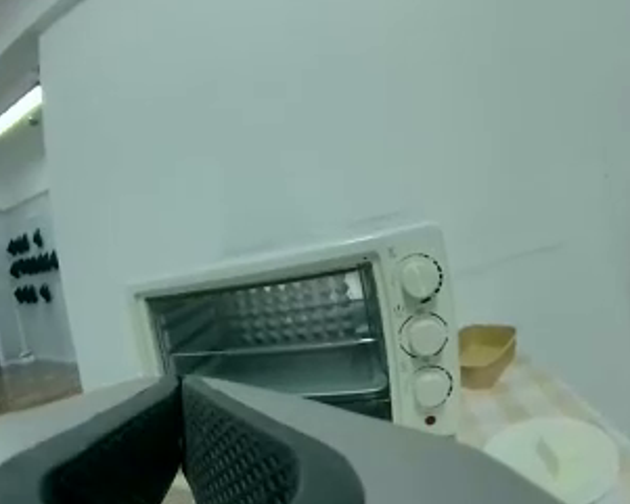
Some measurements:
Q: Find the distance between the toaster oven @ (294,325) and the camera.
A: 25.2 in
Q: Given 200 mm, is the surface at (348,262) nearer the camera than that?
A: No
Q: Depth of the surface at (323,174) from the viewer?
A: 28.5 in
